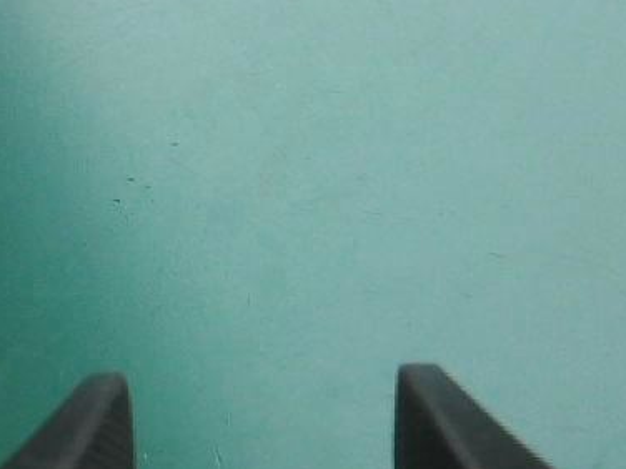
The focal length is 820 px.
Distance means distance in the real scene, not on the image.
point-to-point distance the point at 467,346–the point at 178,276:
13 cm.
depth to the point at 12,393:
34 cm.
camera depth of the point at 392,424:
33 cm.
